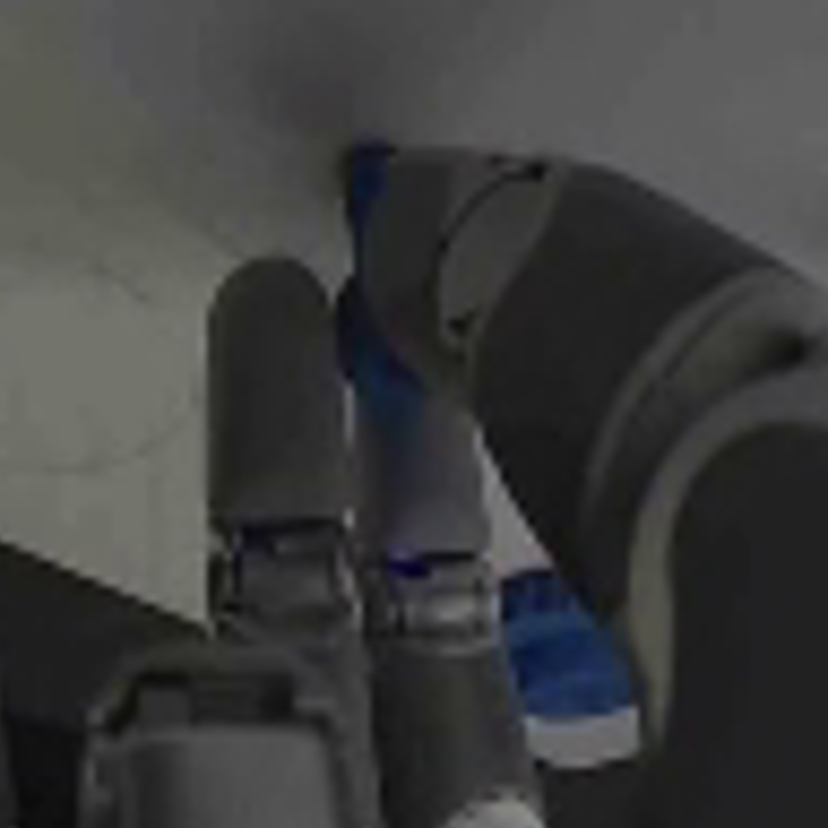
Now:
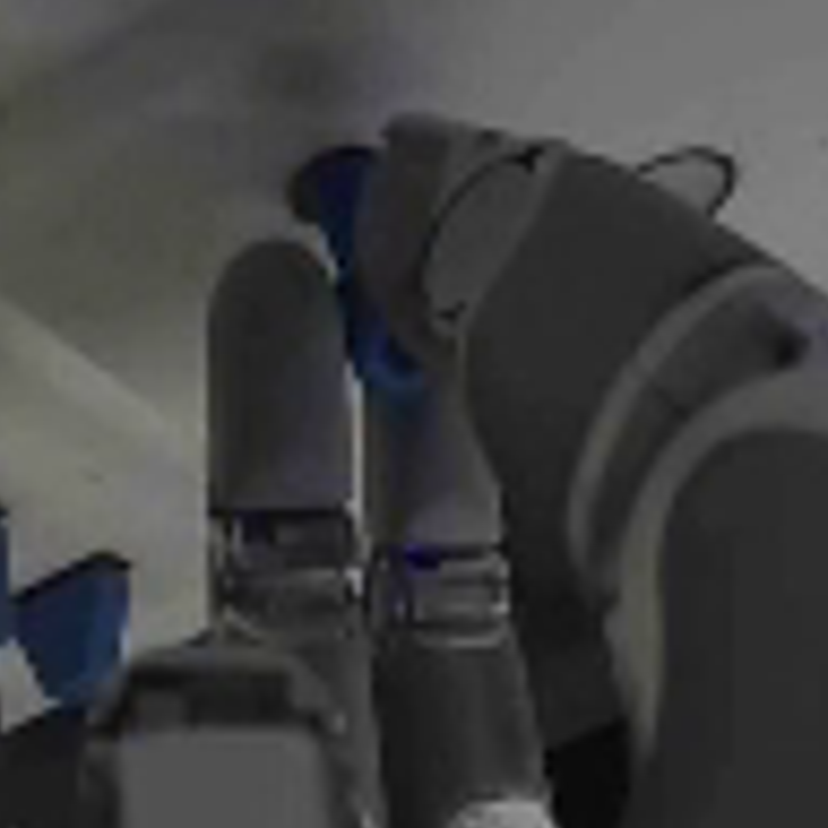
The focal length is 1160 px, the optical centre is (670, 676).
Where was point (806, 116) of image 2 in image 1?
out of view
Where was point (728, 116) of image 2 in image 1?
out of view
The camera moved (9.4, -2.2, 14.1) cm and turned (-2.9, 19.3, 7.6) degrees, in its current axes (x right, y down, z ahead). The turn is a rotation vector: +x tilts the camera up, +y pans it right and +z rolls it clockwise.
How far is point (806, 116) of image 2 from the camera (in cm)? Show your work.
In image 1: out of view, so can't triangulate
Estimated depth ≈ 16.0 cm
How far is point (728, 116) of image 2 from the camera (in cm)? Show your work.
In image 1: out of view, so can't triangulate
Estimated depth ≈ 15.2 cm
